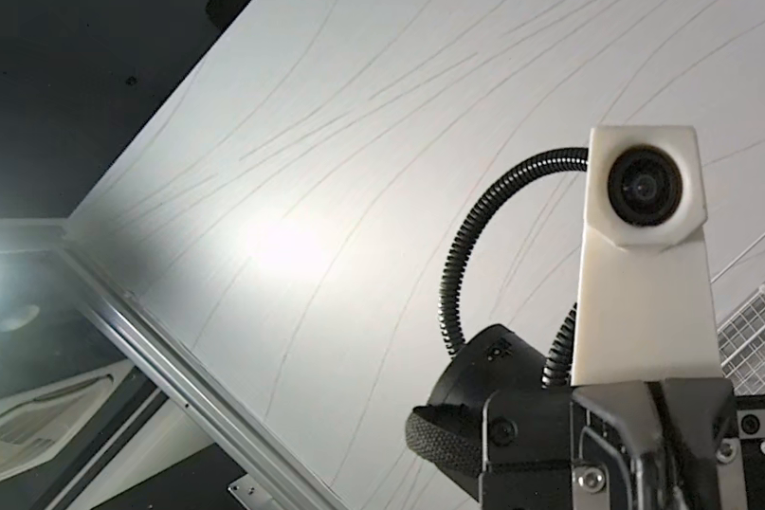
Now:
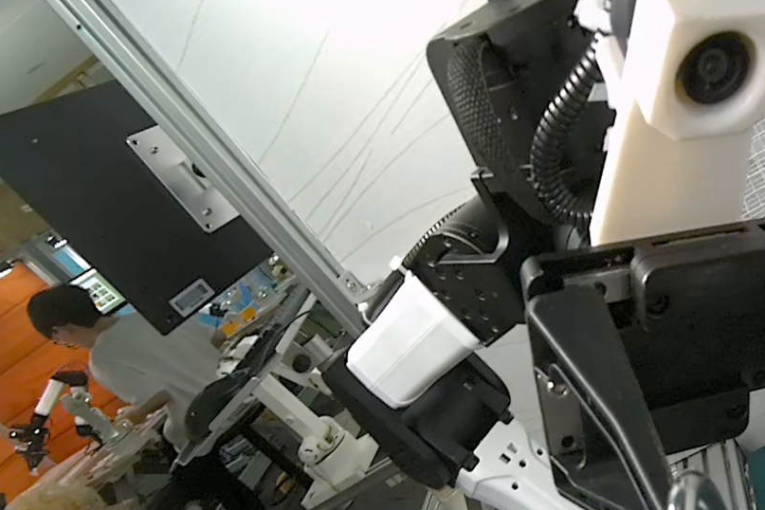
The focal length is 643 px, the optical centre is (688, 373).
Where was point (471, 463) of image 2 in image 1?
out of view
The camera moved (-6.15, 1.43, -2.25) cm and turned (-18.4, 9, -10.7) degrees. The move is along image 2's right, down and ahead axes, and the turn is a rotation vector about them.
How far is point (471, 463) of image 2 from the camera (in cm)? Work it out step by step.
Match in image 1: out of view, so can't triangulate
Depth by eye ≈ 51.1 cm
